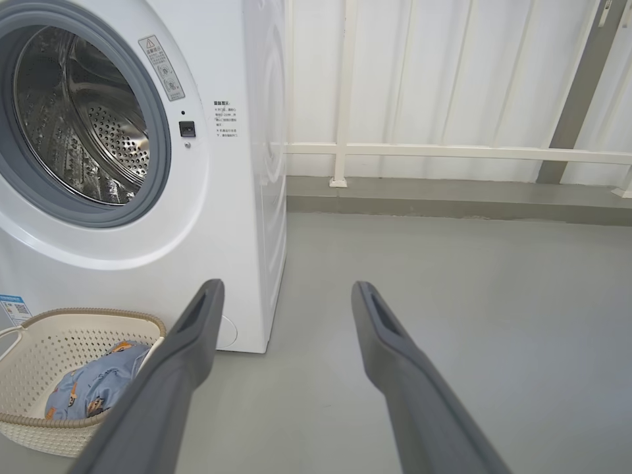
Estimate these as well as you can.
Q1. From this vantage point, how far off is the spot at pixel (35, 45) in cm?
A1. 43.2

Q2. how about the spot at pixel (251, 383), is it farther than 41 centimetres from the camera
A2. yes

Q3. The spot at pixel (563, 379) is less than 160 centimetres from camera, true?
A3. yes

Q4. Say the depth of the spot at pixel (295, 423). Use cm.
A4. 54.3

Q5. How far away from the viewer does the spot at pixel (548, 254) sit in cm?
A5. 105.4

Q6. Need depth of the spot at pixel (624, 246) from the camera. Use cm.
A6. 110.1

